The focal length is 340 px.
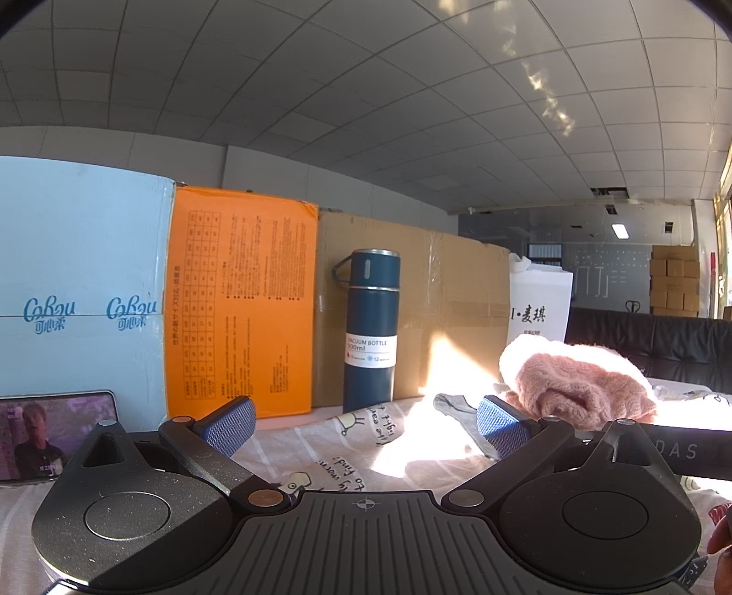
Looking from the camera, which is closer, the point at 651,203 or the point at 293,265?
the point at 293,265

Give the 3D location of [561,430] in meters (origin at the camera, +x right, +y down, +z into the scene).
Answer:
(0.058, 0.034, 0.087)

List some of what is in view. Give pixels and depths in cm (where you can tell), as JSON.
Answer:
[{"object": "sweater", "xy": [581, 385], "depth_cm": 27.2}, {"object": "light blue box", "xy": [78, 293], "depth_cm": 22.7}, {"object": "orange box", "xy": [238, 311], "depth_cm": 39.7}, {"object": "cardboard box", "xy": [449, 316], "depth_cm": 58.0}, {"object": "phone", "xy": [51, 435]}, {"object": "dark blue vacuum bottle", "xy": [371, 330], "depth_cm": 42.2}]

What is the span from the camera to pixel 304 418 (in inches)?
17.22

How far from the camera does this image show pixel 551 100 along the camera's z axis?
7.010 feet

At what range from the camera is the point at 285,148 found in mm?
3624

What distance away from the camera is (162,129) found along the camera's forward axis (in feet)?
9.205

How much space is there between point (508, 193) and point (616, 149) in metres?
2.060

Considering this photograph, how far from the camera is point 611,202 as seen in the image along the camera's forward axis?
3831 millimetres

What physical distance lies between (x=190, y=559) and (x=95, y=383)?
0.300 meters

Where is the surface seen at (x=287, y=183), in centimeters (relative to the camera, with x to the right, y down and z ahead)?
(-98.2, -161.9, 396.0)

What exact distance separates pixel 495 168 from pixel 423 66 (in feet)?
6.915

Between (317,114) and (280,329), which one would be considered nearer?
(280,329)

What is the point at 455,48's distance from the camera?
1.757 m

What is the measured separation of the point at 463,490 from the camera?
0.210 feet

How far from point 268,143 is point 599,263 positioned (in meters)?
5.538

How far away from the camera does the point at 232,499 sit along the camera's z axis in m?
0.060
